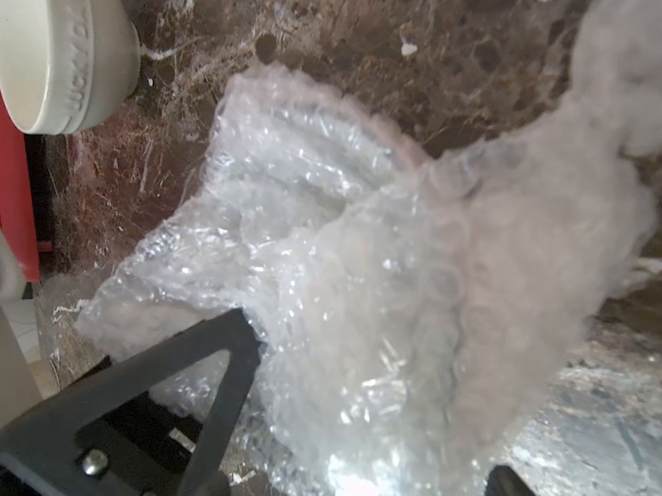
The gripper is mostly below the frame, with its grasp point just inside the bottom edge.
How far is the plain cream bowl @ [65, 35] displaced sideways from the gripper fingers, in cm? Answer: Roughly 16.4 cm left.
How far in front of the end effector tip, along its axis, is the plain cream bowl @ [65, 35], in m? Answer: Estimated 0.182 m.
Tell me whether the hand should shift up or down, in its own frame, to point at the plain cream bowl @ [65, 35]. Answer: It's up in the gripper's frame.
